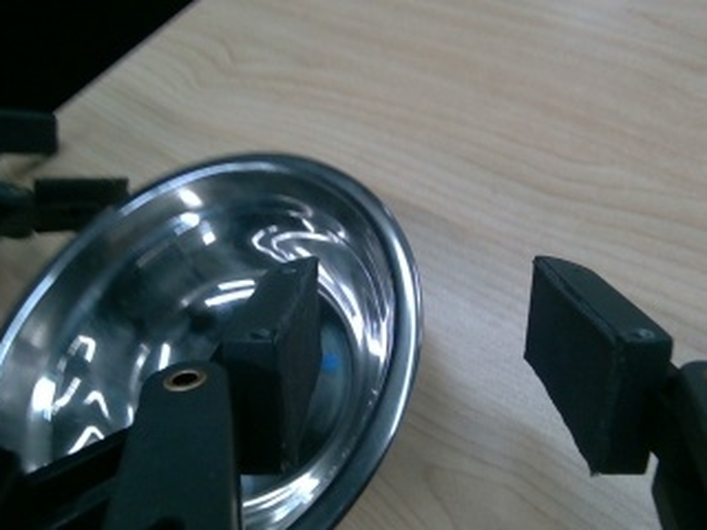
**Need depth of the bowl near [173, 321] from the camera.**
187 mm, roughly.

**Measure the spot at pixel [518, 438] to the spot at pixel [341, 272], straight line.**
Somewhere around 77 mm.

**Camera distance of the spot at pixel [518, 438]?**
Roughly 140 mm.

